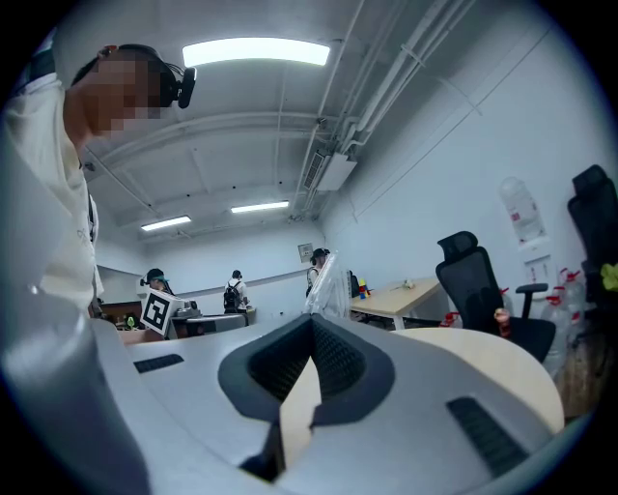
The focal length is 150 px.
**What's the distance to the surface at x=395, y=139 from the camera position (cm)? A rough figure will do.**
164

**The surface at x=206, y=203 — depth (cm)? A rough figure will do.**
300

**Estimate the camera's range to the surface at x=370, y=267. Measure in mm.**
2762

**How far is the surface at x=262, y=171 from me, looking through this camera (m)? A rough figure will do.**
2.77

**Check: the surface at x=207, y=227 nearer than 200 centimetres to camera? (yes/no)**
no

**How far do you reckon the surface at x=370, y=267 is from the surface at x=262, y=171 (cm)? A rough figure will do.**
294

